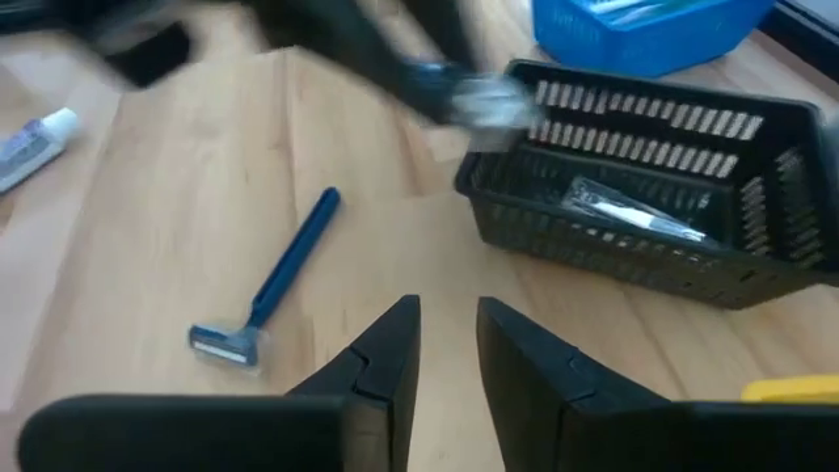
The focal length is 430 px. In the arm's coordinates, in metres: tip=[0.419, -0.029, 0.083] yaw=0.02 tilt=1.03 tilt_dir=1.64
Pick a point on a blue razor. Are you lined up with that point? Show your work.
Blue razor: pixel (268, 295)
Spot straight below the gripper: (458, 418)
Error right in the image ~ -0.094 m
Error up in the image ~ 0.060 m
Image right, in the arm's axes = (cos(yaw), sin(yaw)) = (cos(0.02), sin(0.02)) = (1.000, 0.020)
Image up, in the arm's axes = (-sin(yaw), cos(yaw)) = (-0.020, 1.000)
Move = error right * image right + error up * image up = -0.094 * (1.000, 0.020) + 0.060 * (-0.020, 1.000) = (-0.095, 0.058) m
Goal = tip + move = (0.419, -0.029) + (-0.095, 0.058) = (0.324, 0.029) m
Length of the move = sqrt((-0.095)**2 + 0.058**2) = 0.111 m
Lined up (within 0.02 m)? 0.111 >= 0.02, so no
